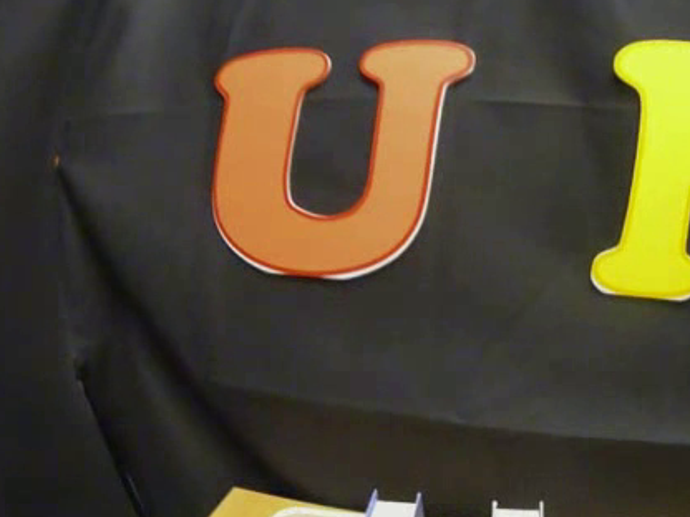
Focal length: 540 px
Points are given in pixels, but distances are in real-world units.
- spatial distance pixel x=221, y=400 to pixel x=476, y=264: 42.0 centimetres
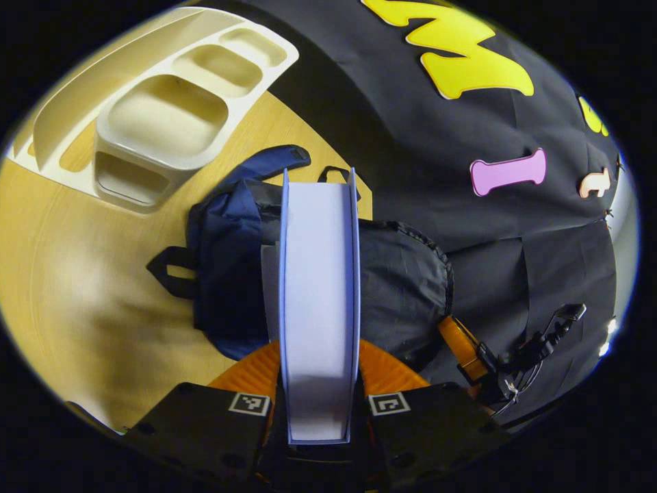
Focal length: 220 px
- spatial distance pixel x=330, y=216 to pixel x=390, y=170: 55.6 centimetres
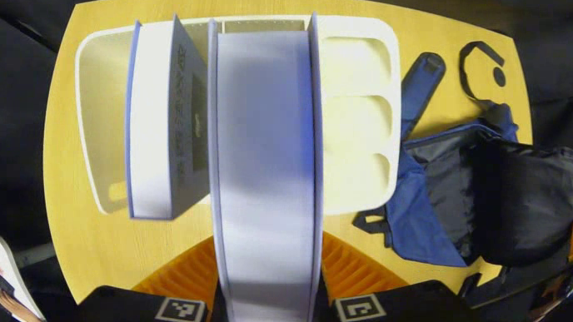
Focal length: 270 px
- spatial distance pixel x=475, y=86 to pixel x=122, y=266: 78.2 centimetres
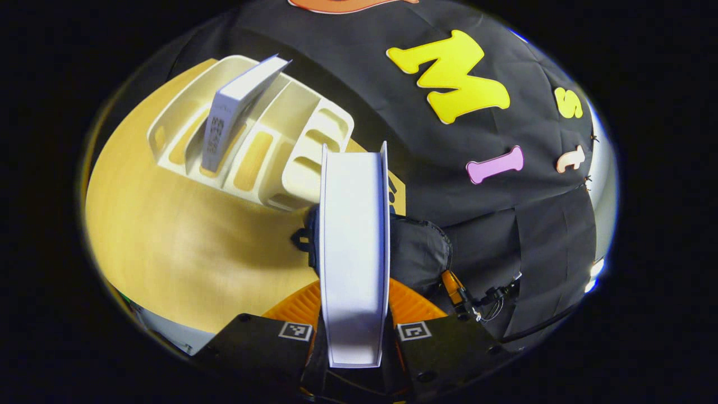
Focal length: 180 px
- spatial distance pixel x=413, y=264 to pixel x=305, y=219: 28.9 centimetres
